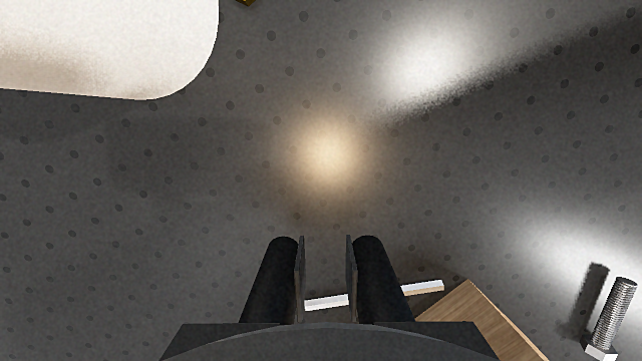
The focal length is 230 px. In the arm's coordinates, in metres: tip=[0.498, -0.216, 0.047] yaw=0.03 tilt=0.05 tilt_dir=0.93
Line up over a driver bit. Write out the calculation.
Driver bit: pixel (343, 297)
Going straight down, the gripper lands at: (323, 229)
Gap right in the picture: about 0.011 m
Gap up in the picture: about -0.040 m
Picture right, in the arm's axes = (cos(yaw), sin(yaw)) = (cos(0.03), sin(0.03)) = (1.000, 0.030)
Picture up, in the arm's axes = (-sin(yaw), cos(yaw)) = (-0.030, 1.000)
Move = gap right * picture right + gap up * picture up = 0.011 * (1.000, 0.030) + (-0.040) * (-0.030, 1.000) = (0.012, -0.040) m
Target = tip + move = (0.498, -0.216) + (0.012, -0.040) = (0.510, -0.256) m
Distance to move = sqrt(0.012^2 + (-0.040)^2) = 0.042 m
Lined up before the move (within 0.02 m)? 0.042 >= 0.02, so no
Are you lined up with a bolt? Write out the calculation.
Bolt: pixel (609, 321)
Going straight down, the gripper lands at: (323, 229)
Gap right in the picture: about 0.165 m
Gap up in the picture: about -0.060 m
Picture right, in the arm's axes = (cos(yaw), sin(yaw)) = (cos(0.03), sin(0.03)) = (1.000, 0.030)
Picture up, in the arm's axes = (-sin(yaw), cos(yaw)) = (-0.030, 1.000)
Move = gap right * picture right + gap up * picture up = 0.165 * (1.000, 0.030) + (-0.060) * (-0.030, 1.000) = (0.167, -0.055) m
Target = tip + move = (0.498, -0.216) + (0.167, -0.055) = (0.665, -0.271) m
Distance to move = sqrt(0.167^2 + (-0.055)^2) = 0.176 m
Lined up (within 0.02 m)? 0.176 >= 0.02, so no
